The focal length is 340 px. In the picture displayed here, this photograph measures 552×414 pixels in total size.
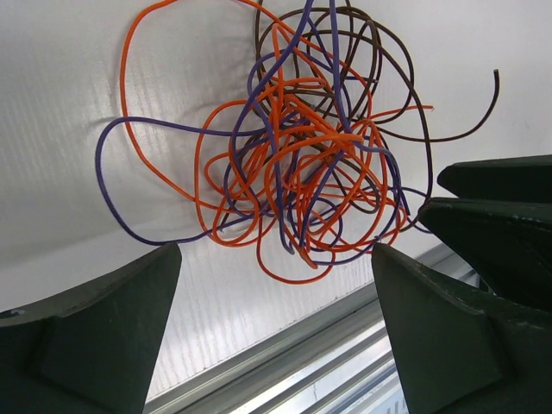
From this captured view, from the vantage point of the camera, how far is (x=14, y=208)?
0.424 feet

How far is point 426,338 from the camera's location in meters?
0.095

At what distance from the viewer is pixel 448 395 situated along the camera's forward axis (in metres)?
0.084

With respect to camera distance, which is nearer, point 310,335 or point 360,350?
point 310,335

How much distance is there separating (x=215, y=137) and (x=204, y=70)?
31mm

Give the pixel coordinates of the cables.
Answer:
[302, 147]

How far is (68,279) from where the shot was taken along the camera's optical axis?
145 mm

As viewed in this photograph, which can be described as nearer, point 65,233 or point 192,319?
point 65,233

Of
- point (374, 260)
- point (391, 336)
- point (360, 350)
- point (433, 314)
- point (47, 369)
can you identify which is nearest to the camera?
point (47, 369)

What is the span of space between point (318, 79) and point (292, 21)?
0.033 meters

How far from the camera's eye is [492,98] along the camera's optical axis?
0.295 m

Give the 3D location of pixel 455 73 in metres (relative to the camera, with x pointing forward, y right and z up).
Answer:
(0.259, 0.138, 0.107)

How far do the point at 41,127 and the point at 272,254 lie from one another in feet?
0.421

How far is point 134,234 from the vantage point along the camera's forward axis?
0.155 metres

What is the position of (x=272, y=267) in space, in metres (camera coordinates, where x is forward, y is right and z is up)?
(0.205, -0.004, -0.033)

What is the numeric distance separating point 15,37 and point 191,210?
0.093 m

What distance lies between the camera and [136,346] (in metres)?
0.106

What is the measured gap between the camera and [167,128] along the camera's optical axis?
154mm
